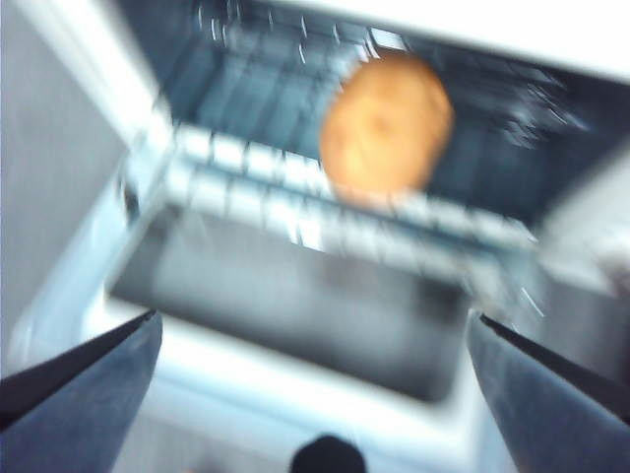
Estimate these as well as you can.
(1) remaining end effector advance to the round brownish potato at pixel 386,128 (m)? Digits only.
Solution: 0.096
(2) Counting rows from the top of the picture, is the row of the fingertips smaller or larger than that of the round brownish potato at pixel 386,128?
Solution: larger
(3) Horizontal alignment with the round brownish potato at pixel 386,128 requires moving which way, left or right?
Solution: right
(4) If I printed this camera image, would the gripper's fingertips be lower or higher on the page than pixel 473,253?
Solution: lower
